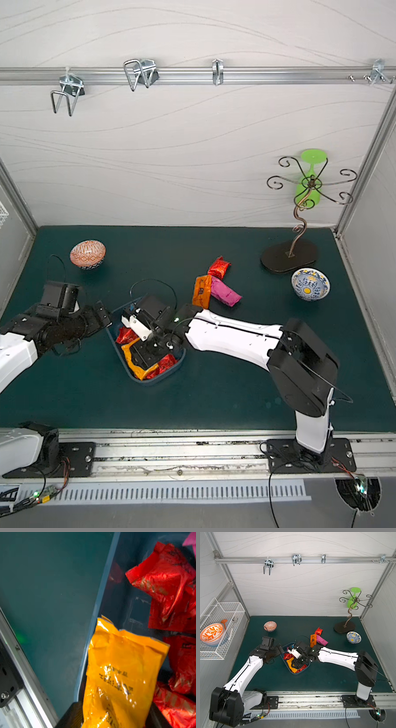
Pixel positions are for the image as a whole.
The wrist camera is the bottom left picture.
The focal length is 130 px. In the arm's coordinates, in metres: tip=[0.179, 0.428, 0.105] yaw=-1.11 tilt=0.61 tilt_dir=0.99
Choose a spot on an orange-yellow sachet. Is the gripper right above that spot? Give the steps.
Orange-yellow sachet: pixel (118, 676)
Where the gripper would land: (106, 713)
Offset right in the picture ~ 0.010 m
Offset up in the picture ~ 0.026 m
Picture right, in the arm's axes = (cos(yaw), sin(yaw)) = (cos(-1.11), sin(-1.11)) = (0.445, -0.896)
Picture up, in the arm's axes = (-sin(yaw), cos(yaw)) = (0.896, 0.445)
Move = offset right * picture right + offset up * picture up = 0.010 * (0.445, -0.896) + 0.026 * (0.896, 0.445) = (0.028, 0.003) m
Target = tip + move = (0.179, 0.428) + (0.028, 0.003) = (0.207, 0.431) m
Length of the move = sqrt(0.028**2 + 0.003**2) = 0.028 m
Lined up (within 0.02 m)? 0.028 >= 0.02, so no
